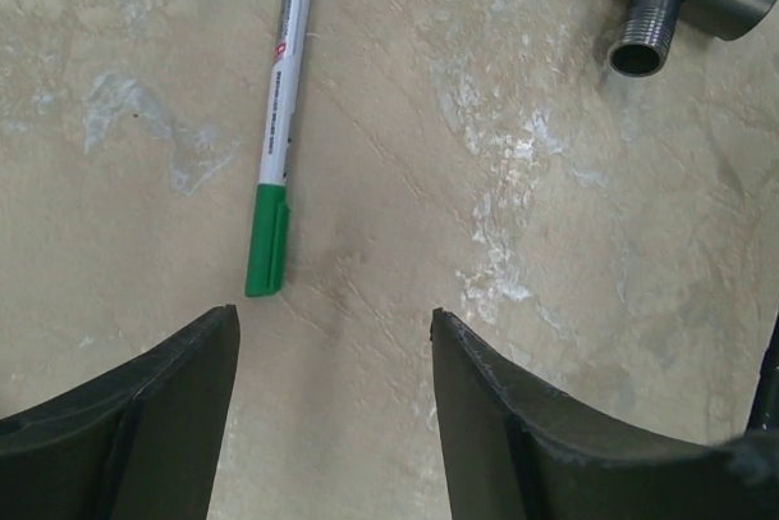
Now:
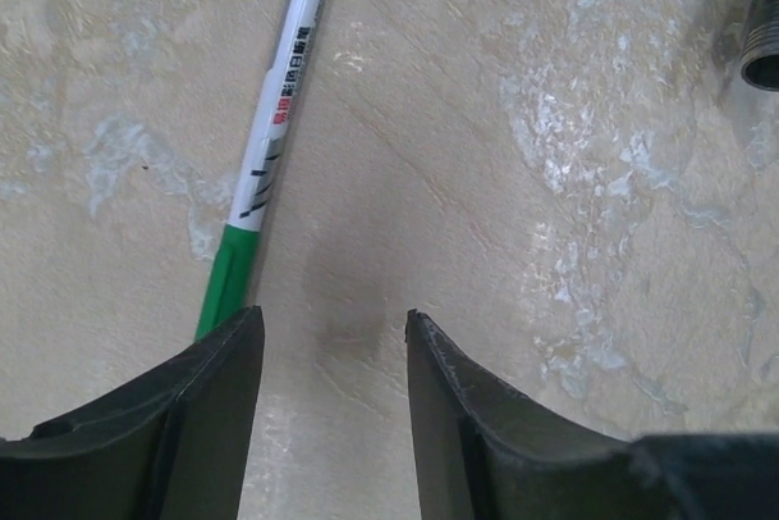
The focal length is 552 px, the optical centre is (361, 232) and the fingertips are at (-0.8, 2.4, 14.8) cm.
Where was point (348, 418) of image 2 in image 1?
[299, 336]
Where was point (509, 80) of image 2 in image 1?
[438, 62]
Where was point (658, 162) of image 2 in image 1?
[553, 133]
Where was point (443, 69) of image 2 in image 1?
[385, 50]
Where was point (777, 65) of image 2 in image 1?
[634, 56]
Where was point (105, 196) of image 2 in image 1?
[98, 138]
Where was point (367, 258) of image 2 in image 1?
[320, 199]
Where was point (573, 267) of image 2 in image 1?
[487, 213]
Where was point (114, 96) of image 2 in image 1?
[112, 55]
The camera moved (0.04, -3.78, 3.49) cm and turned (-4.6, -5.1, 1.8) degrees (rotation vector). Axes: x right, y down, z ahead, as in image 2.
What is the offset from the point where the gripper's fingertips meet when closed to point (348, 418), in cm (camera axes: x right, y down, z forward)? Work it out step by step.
In image 1: (299, 336)
Lens distortion: small
Corrected for the turn = (299, 336) rotated by (4.6, 5.1, -1.8) degrees = (351, 291)
Shift in y = 291 - 418 = -127 px
Pixels from centre = 291 - 232 = 59 px
Depth = (focal length * move down - pixels from centre * move ahead) / shift = (552 * (-3.78) - 59 * 3.49) / (-127) = (-2086.56 - 205.91) / (-127) = -2292.47 / (-127) = 18.1 cm
Right of the camera = (x - centre x) * depth / focal length = (348 - 361) * 18.1 / 552 = -0.4 cm
Down from the camera = (y - centre y) * depth / focal length = (418 - 232) * 18.1 / 552 = 6.1 cm
From the fingertips = (right, down, depth) - fingertips = (-0.4, 6.1, 18.1) - (-0.8, 2.4, 14.8) = (0.4, 3.7, 3.3) cm
Would the fingertips close on that exact spot? no
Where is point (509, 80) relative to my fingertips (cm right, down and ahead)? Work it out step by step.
In image 1: (438, 62)
Lens distortion: small
Corrected for the turn = (438, 62) rotated by (4.6, 5.1, -1.8) degrees = (486, 6)
Shift in y = 6 - 80 = -74 px
Pixels from centre = 6 - 232 = -226 px
Depth = (focal length * move down - pixels from centre * move ahead) / shift = (552 * (-3.78) - (-226) * 3.49) / (-74) = (-2086.56 - (-788.74)) / (-74) = -1297.82 / (-74) = 17.5 cm
Right of the camera = (x - centre x) * depth / focal length = (509 - 361) * 17.5 / 552 = 4.7 cm
Down from the camera = (y - centre y) * depth / focal length = (80 - 232) * 17.5 / 552 = -4.8 cm
From the fingertips = (right, down, depth) - fingertips = (4.7, -4.8, 17.5) - (-0.8, 2.4, 14.8) = (5.5, -7.2, 2.7) cm
Would the fingertips close on that exact spot? no
